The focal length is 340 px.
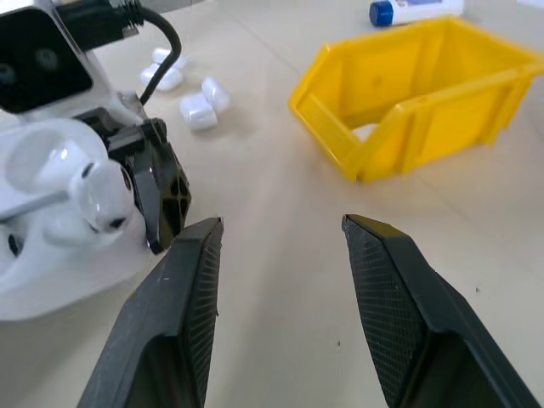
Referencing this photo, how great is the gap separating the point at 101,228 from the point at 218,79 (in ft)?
1.244

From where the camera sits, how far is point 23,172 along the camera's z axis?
0.082m

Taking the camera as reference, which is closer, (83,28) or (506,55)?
(83,28)

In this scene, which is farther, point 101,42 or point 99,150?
point 101,42

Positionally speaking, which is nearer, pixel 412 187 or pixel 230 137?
pixel 412 187

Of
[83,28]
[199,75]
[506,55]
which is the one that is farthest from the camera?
[199,75]

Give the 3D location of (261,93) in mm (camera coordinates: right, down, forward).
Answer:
(-6, -129, 389)

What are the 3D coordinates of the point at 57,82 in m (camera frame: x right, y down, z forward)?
(-0.092, -0.054, 0.145)

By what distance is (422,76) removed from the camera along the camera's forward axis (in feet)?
1.088

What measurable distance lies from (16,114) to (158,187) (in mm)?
83

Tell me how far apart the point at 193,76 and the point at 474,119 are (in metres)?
0.327

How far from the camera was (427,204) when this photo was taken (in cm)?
25.5

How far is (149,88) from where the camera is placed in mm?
229

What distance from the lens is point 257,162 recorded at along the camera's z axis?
1.018 feet

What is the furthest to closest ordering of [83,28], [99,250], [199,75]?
1. [199,75]
2. [83,28]
3. [99,250]

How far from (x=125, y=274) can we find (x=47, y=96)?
0.106 meters

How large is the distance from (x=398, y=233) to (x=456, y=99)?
0.199m

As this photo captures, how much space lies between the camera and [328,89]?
305 millimetres

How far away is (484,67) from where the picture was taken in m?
0.310

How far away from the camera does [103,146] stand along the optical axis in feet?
0.283

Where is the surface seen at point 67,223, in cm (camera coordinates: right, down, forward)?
(-4.8, 0.5, 8.0)

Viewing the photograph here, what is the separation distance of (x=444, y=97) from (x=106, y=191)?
22.6 centimetres

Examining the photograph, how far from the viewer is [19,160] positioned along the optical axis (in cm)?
8.2
